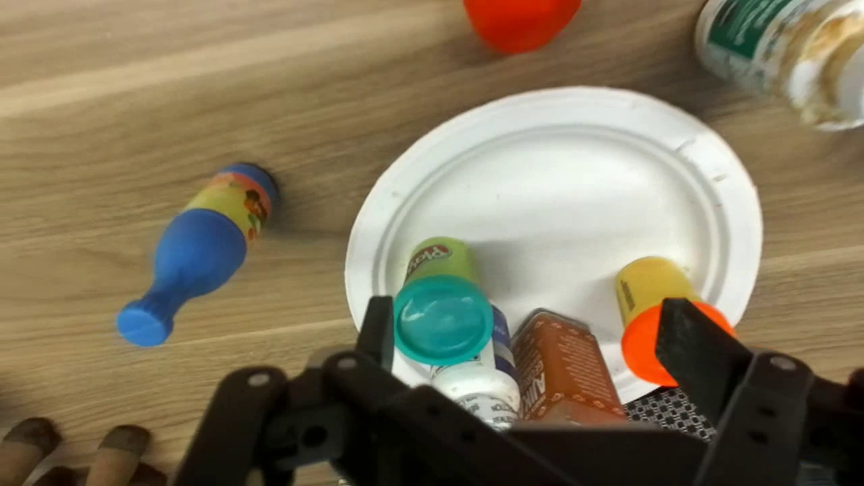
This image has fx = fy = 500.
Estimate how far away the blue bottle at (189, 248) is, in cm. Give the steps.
Actual size: about 3.2 cm
Edge pixels: (167, 227), (224, 282)
Size in the image = sqrt((224 - 167)^2 + (282 - 227)^2) = 79 px
Depth = focal length * actual size / size in the image = 500 * 3.2 / 79 = 20.3 cm
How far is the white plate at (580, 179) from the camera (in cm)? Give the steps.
Actual size: about 20.6 cm
Edge pixels: (381, 177), (754, 282)
Size in the image = sqrt((754 - 381)^2 + (282 - 177)^2) = 387 px
Depth = focal length * actual size / size in the image = 500 * 20.6 / 387 = 26.6 cm
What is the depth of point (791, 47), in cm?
15.6
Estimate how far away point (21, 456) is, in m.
0.343
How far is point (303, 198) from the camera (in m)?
0.264
